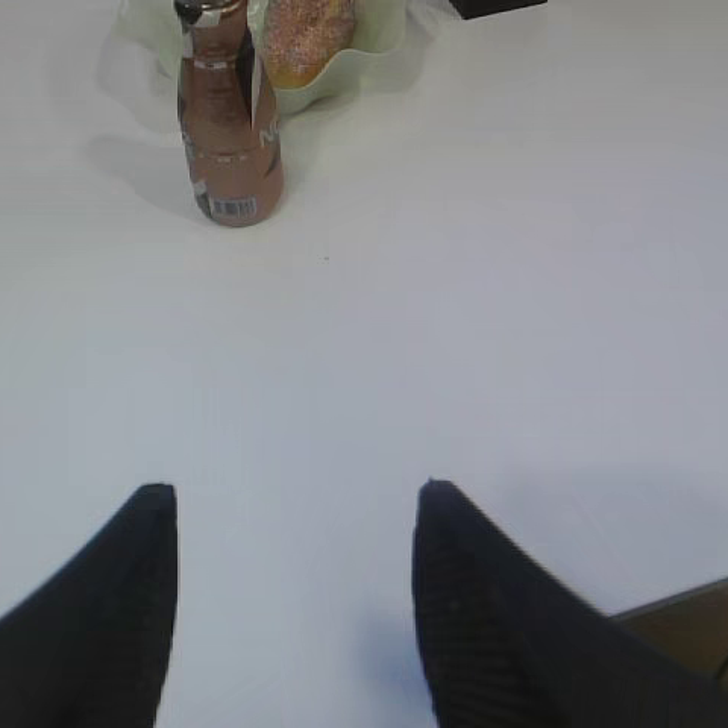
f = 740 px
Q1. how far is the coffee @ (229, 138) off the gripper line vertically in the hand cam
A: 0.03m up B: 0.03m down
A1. A

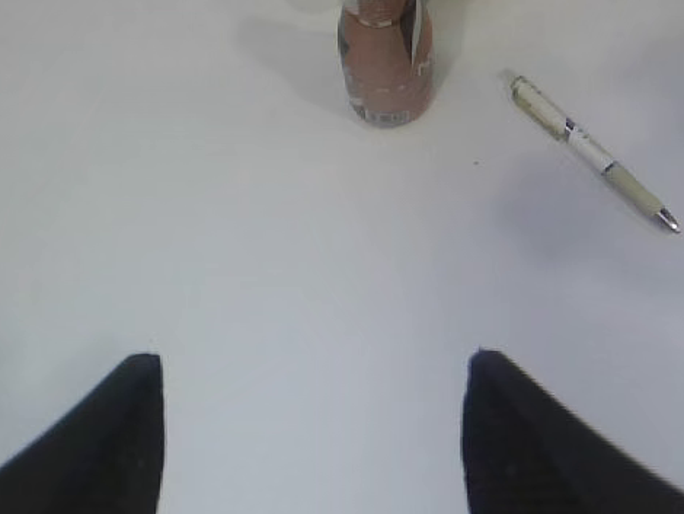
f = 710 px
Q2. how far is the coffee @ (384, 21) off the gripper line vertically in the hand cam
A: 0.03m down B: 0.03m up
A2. B

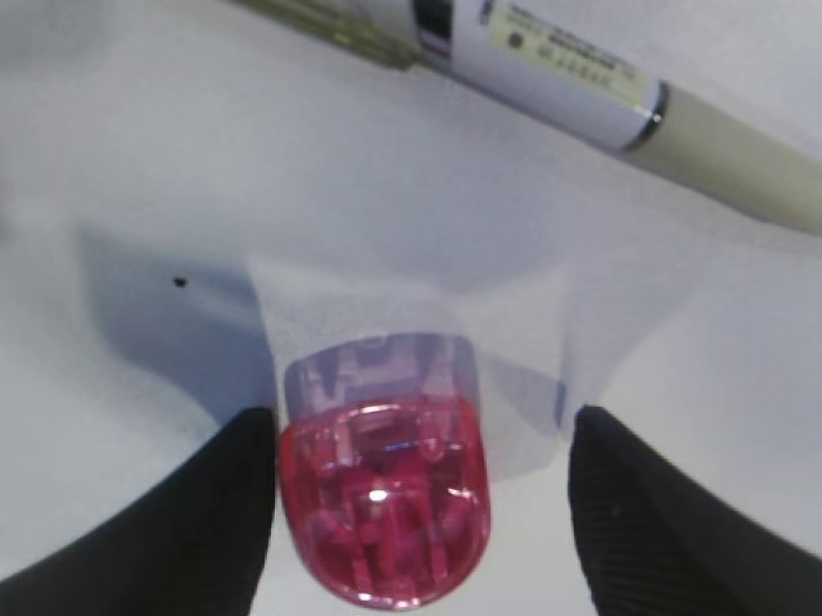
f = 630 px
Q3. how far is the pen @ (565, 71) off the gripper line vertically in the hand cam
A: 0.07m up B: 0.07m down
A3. A

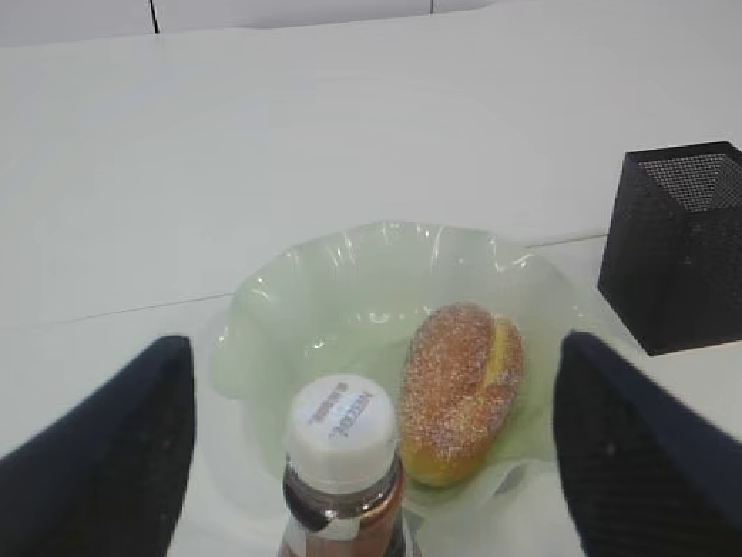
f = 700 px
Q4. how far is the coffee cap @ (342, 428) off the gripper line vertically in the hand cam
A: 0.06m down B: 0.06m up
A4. A

